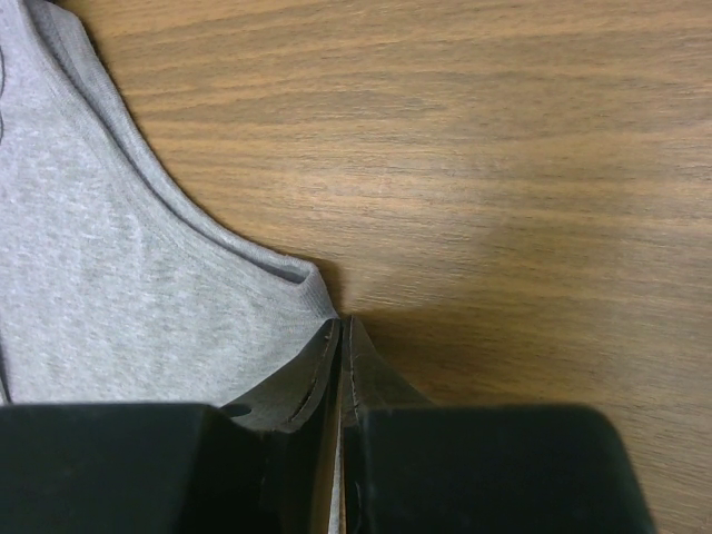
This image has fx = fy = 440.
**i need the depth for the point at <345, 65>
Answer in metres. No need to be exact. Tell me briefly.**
The point at <345, 65> lies at roughly 0.13 m from the camera.

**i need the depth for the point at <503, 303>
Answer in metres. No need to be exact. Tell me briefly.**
The point at <503, 303> lies at roughly 0.13 m from the camera.

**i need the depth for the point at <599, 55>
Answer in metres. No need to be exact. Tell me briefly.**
The point at <599, 55> lies at roughly 0.11 m from the camera.

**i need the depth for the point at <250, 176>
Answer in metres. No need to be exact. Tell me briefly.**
The point at <250, 176> lies at roughly 0.16 m from the camera.

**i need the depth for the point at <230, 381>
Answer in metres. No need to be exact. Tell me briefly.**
The point at <230, 381> lies at roughly 0.18 m from the camera.

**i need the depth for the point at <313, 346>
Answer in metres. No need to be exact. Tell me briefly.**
The point at <313, 346> lies at roughly 0.11 m from the camera.

